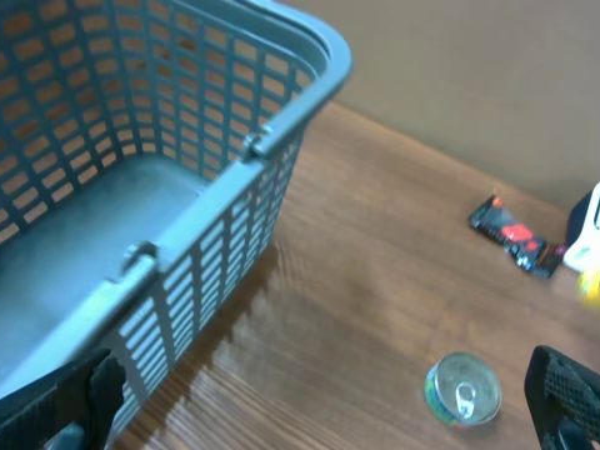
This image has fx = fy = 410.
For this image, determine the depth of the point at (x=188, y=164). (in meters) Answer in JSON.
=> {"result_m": 0.546}
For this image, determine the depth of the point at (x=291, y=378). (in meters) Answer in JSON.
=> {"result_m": 0.441}
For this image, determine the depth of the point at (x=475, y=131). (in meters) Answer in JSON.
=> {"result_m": 0.668}
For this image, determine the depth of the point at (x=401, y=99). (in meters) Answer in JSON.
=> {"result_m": 0.696}
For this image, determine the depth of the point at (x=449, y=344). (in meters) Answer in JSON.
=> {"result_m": 0.487}
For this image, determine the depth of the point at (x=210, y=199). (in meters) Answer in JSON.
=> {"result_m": 0.228}
